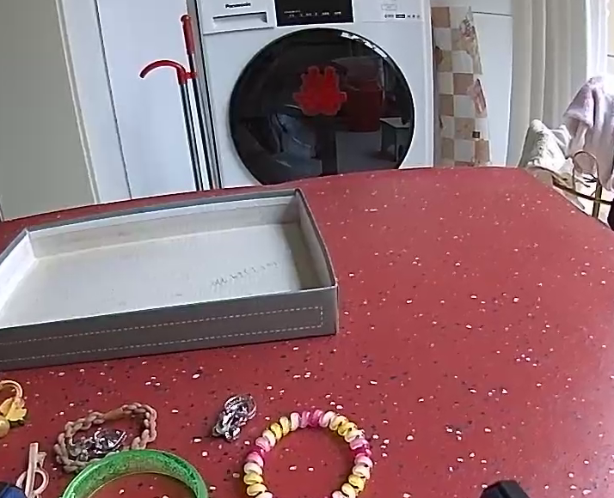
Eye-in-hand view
Could you tell me how far apart the surface at column 239, row 223 and the surface at column 360, row 13 really are? Give it in cm. Round it. 99
Which is more close to camera, the surface at column 239, row 223 or the surface at column 129, row 76? surface at column 239, row 223
What's the range from the camera to the surface at column 275, row 75? Give it in cm. Round it. 135
Depth of the surface at column 312, row 363 from the viewer? Give it in cm. Round it. 33
Let me know the depth of the surface at column 360, row 13. Give it in cm. Round it. 130
